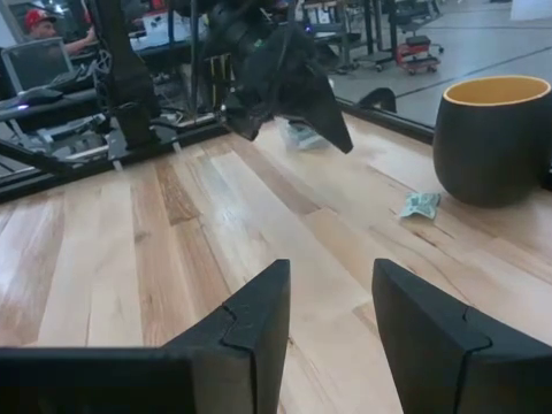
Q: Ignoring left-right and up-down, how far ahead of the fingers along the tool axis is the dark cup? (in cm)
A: ~21.7 cm.
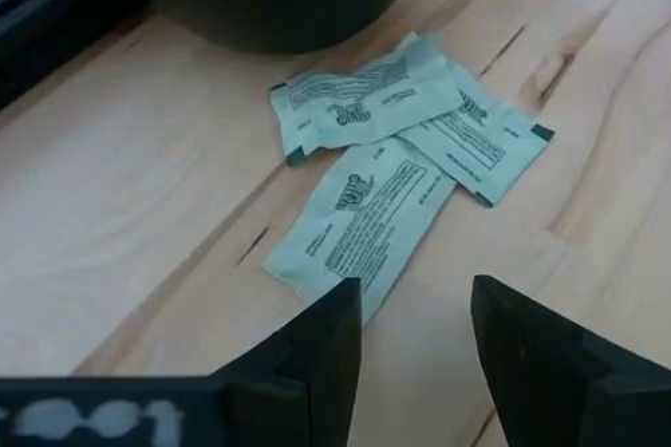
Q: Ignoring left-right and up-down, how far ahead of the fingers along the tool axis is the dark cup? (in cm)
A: ~3.2 cm.
